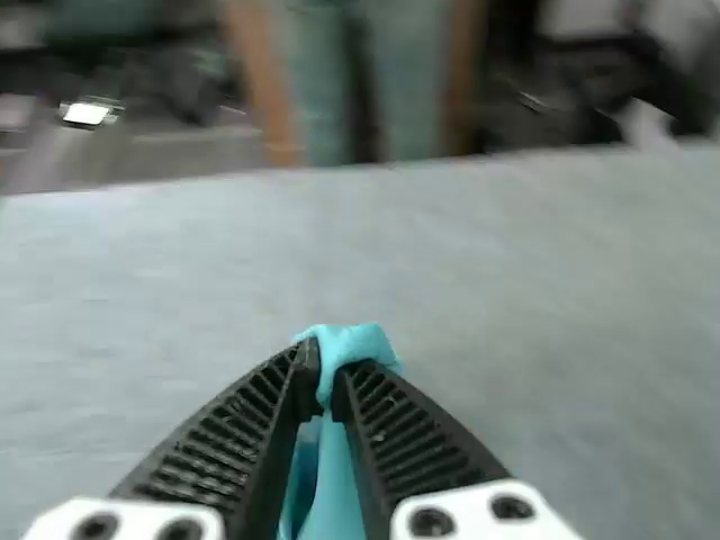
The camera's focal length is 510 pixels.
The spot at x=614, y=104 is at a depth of 1469 millimetres.
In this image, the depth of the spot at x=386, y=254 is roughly 484 millimetres.
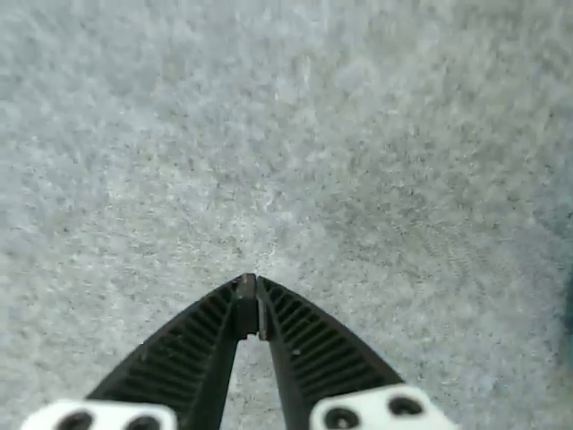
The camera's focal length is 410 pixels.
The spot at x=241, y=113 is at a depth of 149 millimetres.
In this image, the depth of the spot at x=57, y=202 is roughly 162 millimetres.
